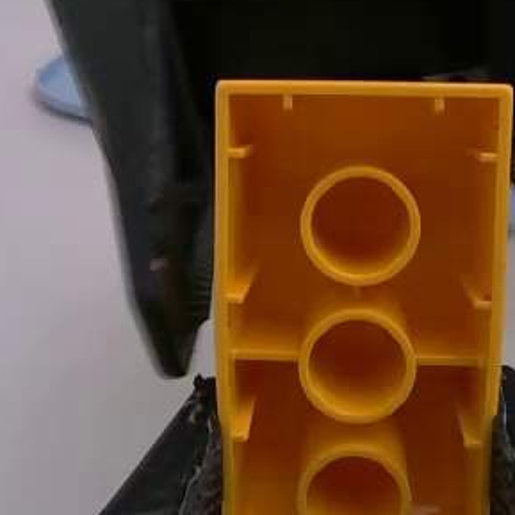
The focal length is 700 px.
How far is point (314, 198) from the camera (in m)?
0.077
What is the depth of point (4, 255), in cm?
36.2
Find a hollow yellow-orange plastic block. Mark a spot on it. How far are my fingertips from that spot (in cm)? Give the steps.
Where the fingertips would meet: pixel (325, 417), depth ≈ 9.5 cm
Hollow yellow-orange plastic block: pixel (364, 189), depth ≈ 8.3 cm
Forward = object depth - fingertip depth = 8.3 - 9.5 = -1.2 cm
Right of the fingertips ≈ 0.5 cm
Down from the fingertips ≈ -3.2 cm
Total distance = sqrt(forward^2 + right^2 + down^2) = sqrt((-1.2)^2 + 0.5^2 + (-3.2)^2) = 3.5 cm
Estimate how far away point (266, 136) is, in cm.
8.3
